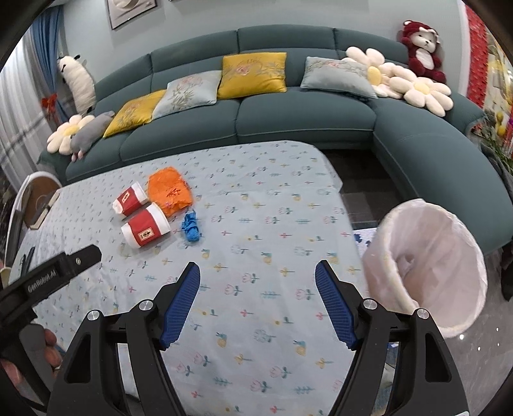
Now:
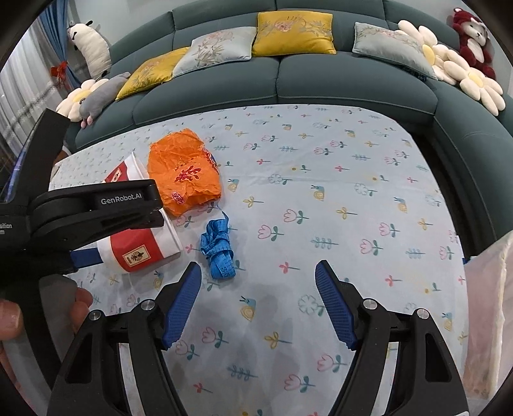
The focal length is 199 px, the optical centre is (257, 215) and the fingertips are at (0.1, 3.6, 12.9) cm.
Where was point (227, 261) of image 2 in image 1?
[195, 231]
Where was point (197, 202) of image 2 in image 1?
[179, 207]
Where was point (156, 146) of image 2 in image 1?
[152, 177]
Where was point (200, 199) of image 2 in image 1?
[181, 205]
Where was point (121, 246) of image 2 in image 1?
[137, 229]
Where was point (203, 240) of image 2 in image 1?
[182, 224]
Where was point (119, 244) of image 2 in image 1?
[135, 228]
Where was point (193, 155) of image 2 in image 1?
[175, 182]
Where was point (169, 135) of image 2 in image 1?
[159, 171]
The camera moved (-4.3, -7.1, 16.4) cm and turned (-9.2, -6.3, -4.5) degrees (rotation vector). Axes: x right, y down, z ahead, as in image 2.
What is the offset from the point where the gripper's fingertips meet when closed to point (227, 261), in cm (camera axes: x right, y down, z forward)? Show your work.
Same point in image 1: (195, 231)
Lens distortion: small
Corrected for the turn = (195, 231) rotated by (9.2, 6.3, 4.5) degrees = (218, 195)
Shift in y = 195 - 261 = -66 px
Pixels from centre = 195 - 215 = -20 px
Depth = (focal length · move down - pixels from centre · move ahead) / shift = (199 · (-7.1) - (-20) · 16.4) / (-66) = (-1412.9 - (-328)) / (-66) = -1084.9 / (-66) = 16.4 cm
Right of the camera ≈ -2.6 cm
Down from the camera ≈ 3.9 cm
Offset = (right, down, depth) - fingertips = (-2.6, 3.9, 16.4) - (0.1, 3.6, 12.9) = (-2.7, 0.3, 3.5) cm
Between the fingers? no
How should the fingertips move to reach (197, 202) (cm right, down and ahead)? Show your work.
Same point in image 1: (179, 207)
Lens distortion: small
Corrected for the turn = (179, 207) rotated by (9.2, 6.3, 4.5) degrees = (204, 170)
Shift in y = 170 - 202 = -32 px
Pixels from centre = 170 - 215 = -45 px
Depth = (focal length · move down - pixels from centre · move ahead) / shift = (199 · (-7.1) - (-45) · 16.4) / (-32) = (-1412.9 - (-738)) / (-32) = -674.9 / (-32) = 21.1 cm
Right of the camera ≈ -6.6 cm
Down from the camera ≈ -1.4 cm
Offset = (right, down, depth) - fingertips = (-6.6, -1.4, 21.1) - (0.1, 3.6, 12.9) = (-6.7, -5.0, 8.2) cm
Between the fingers? no
